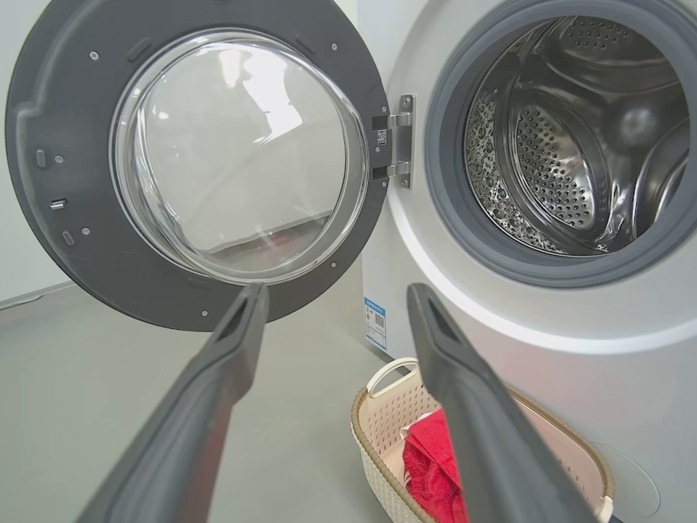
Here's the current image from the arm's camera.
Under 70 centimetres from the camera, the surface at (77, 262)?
yep
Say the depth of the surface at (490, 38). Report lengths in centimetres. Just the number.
40.9
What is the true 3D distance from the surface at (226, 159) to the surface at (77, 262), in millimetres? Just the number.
189
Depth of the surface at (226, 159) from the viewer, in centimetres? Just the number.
40.3
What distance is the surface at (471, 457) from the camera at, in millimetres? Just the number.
67
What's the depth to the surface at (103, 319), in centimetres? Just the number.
94.2
